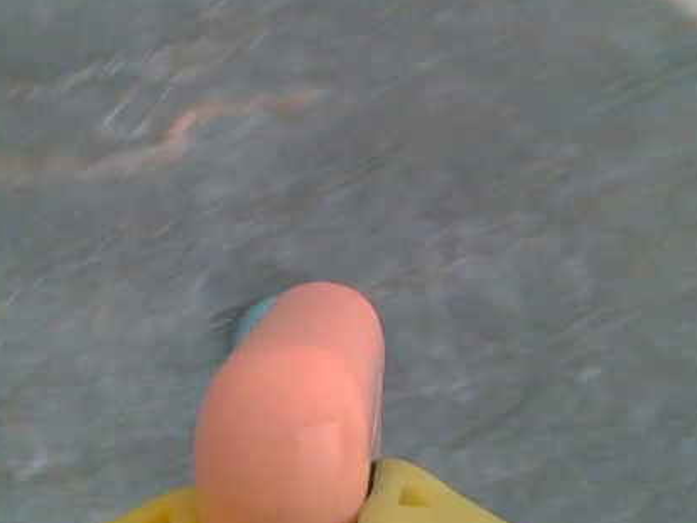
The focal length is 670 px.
Find the distance between the pink case at column 292, row 451 and the camera. [centimetres] Just the number. -> 7.5
Which is the more distant of the point at column 159, row 506 and the point at column 471, row 102? -> point at column 471, row 102
What's the 3D distance the pink case at column 292, row 451 to the point at column 159, row 506 in centimetres? Just the number. -> 2.0
Could you estimate how much farther the point at column 626, row 26 is from the camera than the point at column 505, row 213 in centimetres? Just the number. -> 18.7
quick check: the point at column 606, row 345 or the point at column 235, row 312 closer to cam? -> point at column 235, row 312
